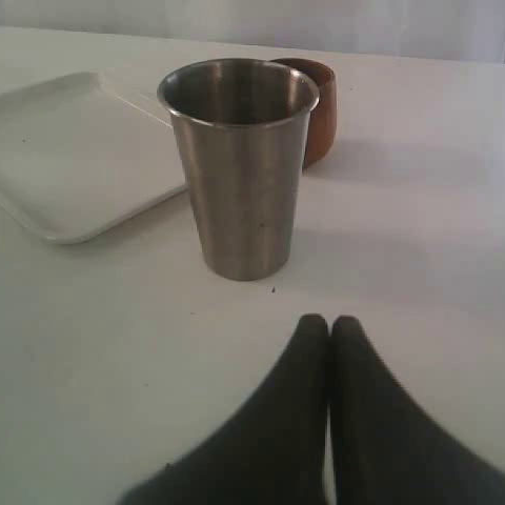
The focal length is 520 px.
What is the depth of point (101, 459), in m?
0.246
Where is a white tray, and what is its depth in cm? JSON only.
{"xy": [61, 147], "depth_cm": 47.1}
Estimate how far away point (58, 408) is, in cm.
26.6
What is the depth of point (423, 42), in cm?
71.6
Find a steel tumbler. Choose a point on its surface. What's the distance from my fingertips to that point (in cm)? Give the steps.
Where the fingertips would meet: at (330, 376), depth ≈ 12.0 cm
Steel tumbler: at (241, 167), depth ≈ 27.5 cm
Ahead = object depth − fingertip depth = 27.5 − 12.0 = 15.5 cm
Right of the fingertips ≈ -4.5 cm
Down from the fingertips ≈ -6.7 cm
Total distance = √(ahead² + right² + down²) = √(15.5² + (-4.5)² + (-6.7)²) = 17.5 cm
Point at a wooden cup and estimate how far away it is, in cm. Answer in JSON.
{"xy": [324, 118], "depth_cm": 43.7}
